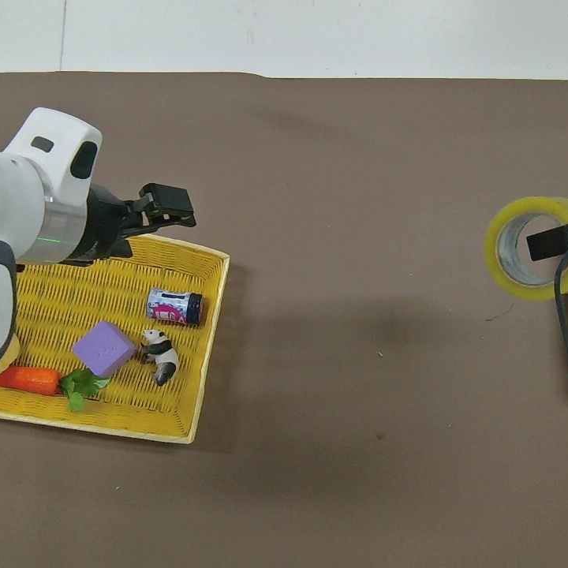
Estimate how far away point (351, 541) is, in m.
0.825
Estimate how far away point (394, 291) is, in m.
0.884
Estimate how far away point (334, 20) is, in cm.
95.6
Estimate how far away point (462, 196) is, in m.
0.901
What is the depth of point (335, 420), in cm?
85.3
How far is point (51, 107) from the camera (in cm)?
92.3
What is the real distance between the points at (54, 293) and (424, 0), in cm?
81.0
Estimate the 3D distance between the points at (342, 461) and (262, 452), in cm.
12.7
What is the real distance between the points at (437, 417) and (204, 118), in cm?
62.6
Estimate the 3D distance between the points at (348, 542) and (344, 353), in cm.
28.7
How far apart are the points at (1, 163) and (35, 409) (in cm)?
50.5
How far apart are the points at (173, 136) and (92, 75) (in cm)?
17.8
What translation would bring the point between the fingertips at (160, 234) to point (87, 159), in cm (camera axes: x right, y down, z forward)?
-1.6, -4.5, -19.0
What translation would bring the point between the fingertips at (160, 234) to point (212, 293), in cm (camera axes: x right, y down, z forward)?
3.5, 7.2, 19.1
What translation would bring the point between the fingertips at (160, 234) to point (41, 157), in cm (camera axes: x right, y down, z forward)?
-5.1, -4.5, -19.6
